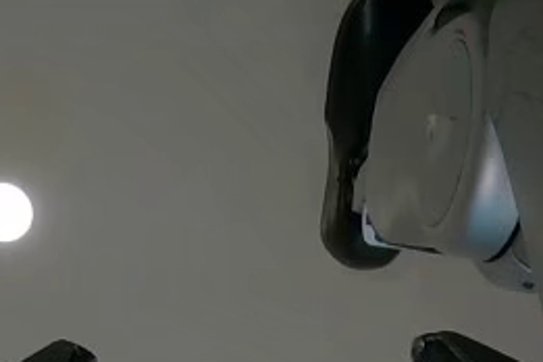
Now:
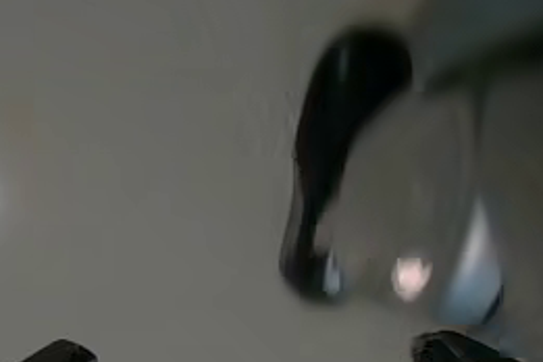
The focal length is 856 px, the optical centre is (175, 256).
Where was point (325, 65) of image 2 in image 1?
[349, 23]
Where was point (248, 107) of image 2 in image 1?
[276, 78]
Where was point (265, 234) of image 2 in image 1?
[306, 205]
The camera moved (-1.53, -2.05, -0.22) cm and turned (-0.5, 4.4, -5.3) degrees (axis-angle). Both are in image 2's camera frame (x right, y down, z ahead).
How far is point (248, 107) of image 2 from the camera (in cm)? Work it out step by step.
Same point in image 1: (276, 78)
Lens distortion: small
Corrected for the turn = (276, 78) rotated by (0.5, -4.4, 5.3) degrees = (226, 78)
Shift in y = 78 − 107 = -29 px
Pixels from centre = 78 − 256 = -178 px
Depth = (focal length × move down − pixels from centre × move ahead) ÷ shift = (856 × (-2.05) − (-178) × (-0.22)) ÷ (-29) = (-1754.8 − 39.16) ÷ (-29) = -1793.96 ÷ (-29) = 61.9 cm
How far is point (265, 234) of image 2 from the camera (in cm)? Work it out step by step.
Same point in image 1: (306, 205)
Lens distortion: small
Corrected for the turn = (306, 205) rotated by (0.5, -4.4, 5.3) degrees = (244, 207)
Shift in y = 207 − 234 = -27 px
Pixels from centre = 207 − 256 = -49 px
Depth = (focal length × move down − pixels from centre × move ahead) ÷ shift = (856 × (-2.05) − (-49) × (-0.22)) ÷ (-27) = (-1754.8 − 10.78) ÷ (-27) = -1765.58 ÷ (-27) = 65.4 cm
